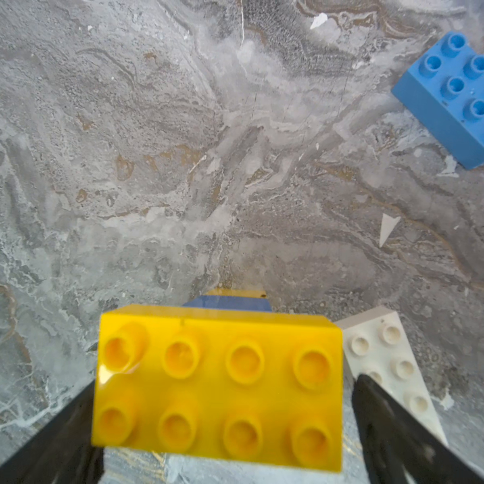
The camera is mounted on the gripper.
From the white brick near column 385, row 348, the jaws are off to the left as seen in the photo.
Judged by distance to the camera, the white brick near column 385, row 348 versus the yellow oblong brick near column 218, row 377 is farther.
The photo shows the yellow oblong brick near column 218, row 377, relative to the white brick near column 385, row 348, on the left.
